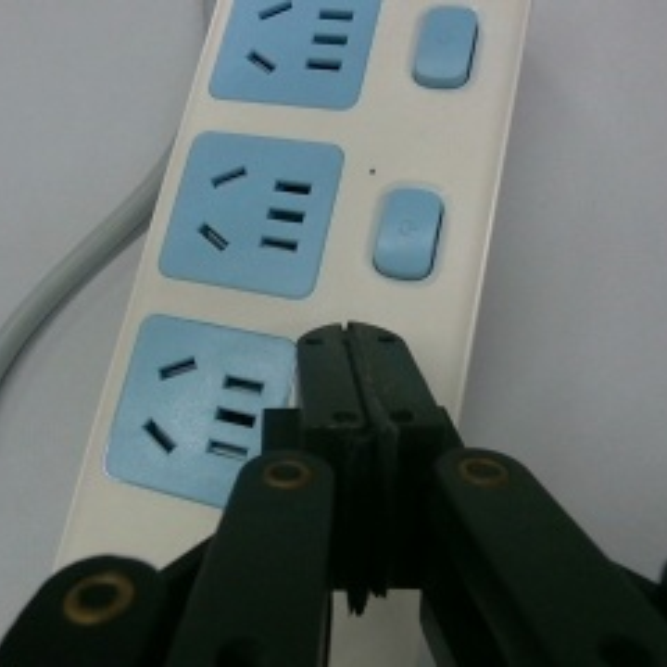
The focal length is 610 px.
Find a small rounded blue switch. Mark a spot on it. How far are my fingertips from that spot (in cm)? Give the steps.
Where the fingertips would meet: at (348, 374), depth: about 11.4 cm
Small rounded blue switch: at (412, 209), depth: about 11.7 cm
Ahead = object depth - fingertip depth = 11.7 - 11.4 = 0.3 cm
Right of the fingertips: about 1.3 cm
Down from the fingertips: about -3.2 cm
Total distance = sqrt(ahead^2 + right^2 + down^2) = sqrt(0.3^2 + 1.3^2 + (-3.2)^2) = 3.5 cm
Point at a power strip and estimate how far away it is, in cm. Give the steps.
Position in the image: (323, 223)
Edge pixels: (144, 242), (472, 329)
Span in pixels = sqrt((472 - 144)^2 + (329 - 242)^2) = 339 px
Actual span: about 7.0 cm
Depth = focal length * actual span / span in pixels = 610 * 7.0 / 339 = 12.6 cm
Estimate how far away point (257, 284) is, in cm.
12.1
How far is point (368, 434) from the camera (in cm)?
7.6
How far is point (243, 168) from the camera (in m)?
0.13
